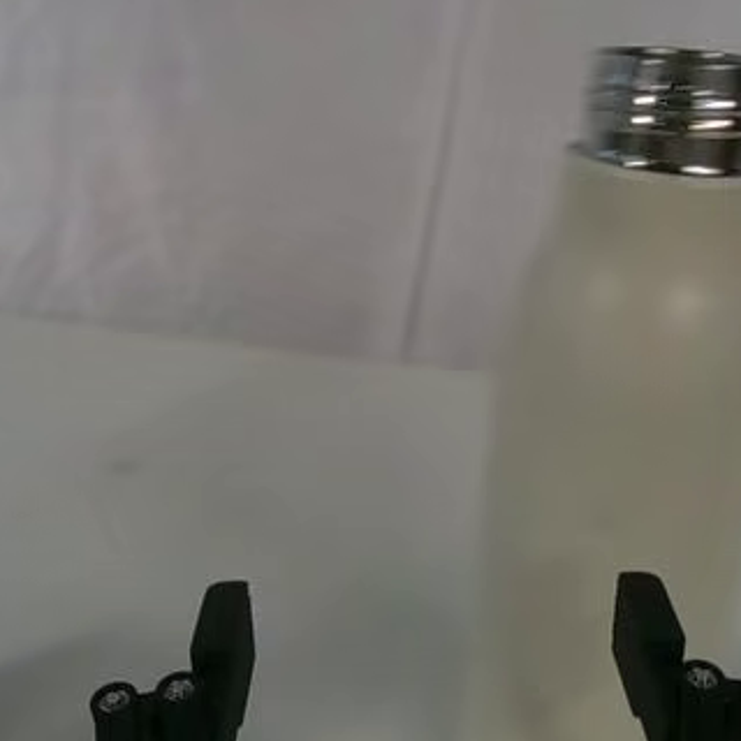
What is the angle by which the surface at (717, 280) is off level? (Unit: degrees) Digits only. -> 71
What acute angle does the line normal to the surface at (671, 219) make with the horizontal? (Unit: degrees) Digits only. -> 11
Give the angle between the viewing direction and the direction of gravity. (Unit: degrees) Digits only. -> 66
